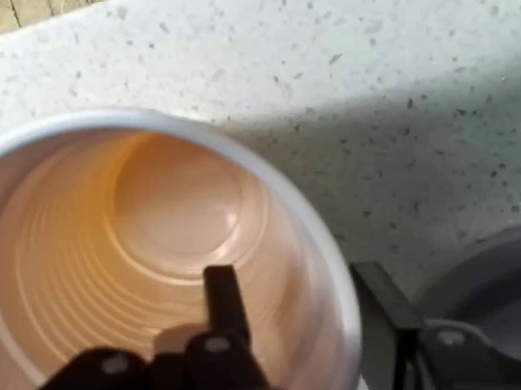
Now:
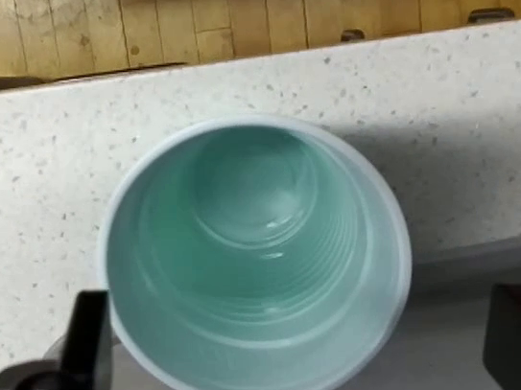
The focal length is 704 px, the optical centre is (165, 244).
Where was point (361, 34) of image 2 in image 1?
out of view
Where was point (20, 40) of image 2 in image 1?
hidden
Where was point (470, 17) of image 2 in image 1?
out of view
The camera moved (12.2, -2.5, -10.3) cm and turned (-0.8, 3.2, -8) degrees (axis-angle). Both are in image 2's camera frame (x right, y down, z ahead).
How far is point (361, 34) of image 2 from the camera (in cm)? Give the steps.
Match in image 1: out of view, so can't triangulate
Depth: about 113.7 cm
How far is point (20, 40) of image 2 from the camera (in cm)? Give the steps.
Match in image 1: hidden, so can't triangulate
Depth: about 119.5 cm
